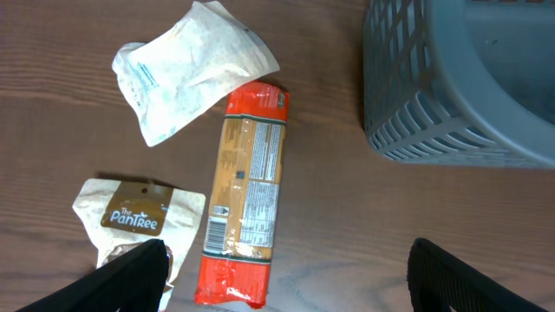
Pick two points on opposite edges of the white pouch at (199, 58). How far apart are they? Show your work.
True size ≈ 19.7 cm
Endpoints: (128, 102), (247, 29)
Size in pixels = √((247 − 128)² + (102 − 29)²) = 140 px
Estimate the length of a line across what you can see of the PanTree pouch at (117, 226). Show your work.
True size ≈ 14.6 cm
Endpoints: (74, 209), (186, 254)
Size in pixels = √((186 − 74)² + (254 − 209)²) = 121 px
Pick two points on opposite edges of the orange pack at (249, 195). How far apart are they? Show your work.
True size ≈ 8.4 cm
Endpoints: (212, 190), (277, 200)
Size in pixels = √((277 − 212)² + (200 − 190)²) = 66 px
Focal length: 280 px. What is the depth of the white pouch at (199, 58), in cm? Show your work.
Depth = focal length × true size / size in pixels = 280 × 19.7 / 140 = 39.4 cm
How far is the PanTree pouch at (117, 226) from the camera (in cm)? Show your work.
Depth = focal length × true size / size in pixels = 280 × 14.6 / 121 = 33.8 cm
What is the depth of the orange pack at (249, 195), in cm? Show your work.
Depth = focal length × true size / size in pixels = 280 × 8.4 / 66 = 35.6 cm
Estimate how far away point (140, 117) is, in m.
0.393
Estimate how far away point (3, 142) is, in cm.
39.7
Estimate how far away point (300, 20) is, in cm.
43.2
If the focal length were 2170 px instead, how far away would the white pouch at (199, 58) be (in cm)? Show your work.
Depth = focal length × true size / size in pixels = 2170 × 19.7 / 140 = 305.4 cm
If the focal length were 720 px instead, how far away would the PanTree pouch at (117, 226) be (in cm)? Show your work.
Depth = focal length × true size / size in pixels = 720 × 14.6 / 121 = 86.9 cm
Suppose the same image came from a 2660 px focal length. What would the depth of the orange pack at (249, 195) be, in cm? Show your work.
Depth = focal length × true size / size in pixels = 2660 × 8.4 / 66 = 338.5 cm
